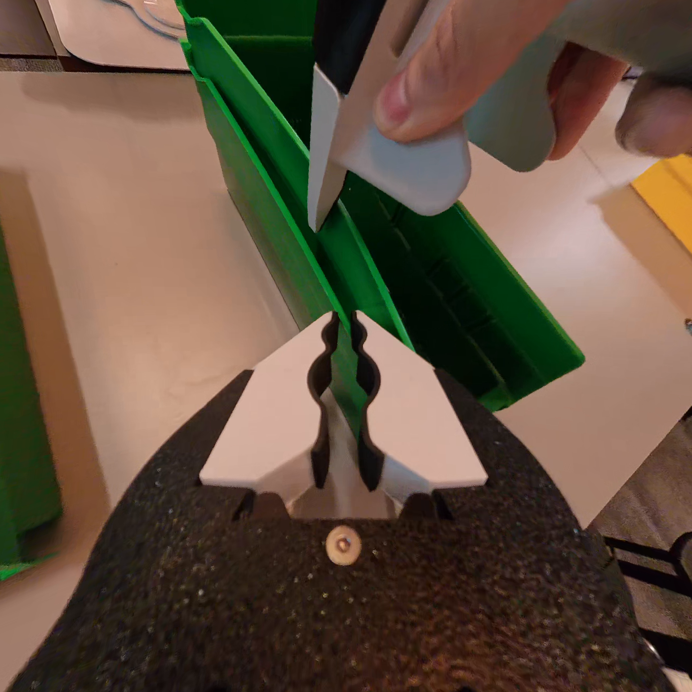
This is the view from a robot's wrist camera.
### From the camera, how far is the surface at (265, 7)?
about 7.2in

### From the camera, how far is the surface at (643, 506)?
about 47.0in

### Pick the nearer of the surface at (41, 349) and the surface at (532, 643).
the surface at (532, 643)

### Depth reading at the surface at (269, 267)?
about 9.7in

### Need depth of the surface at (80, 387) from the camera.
about 7.5in

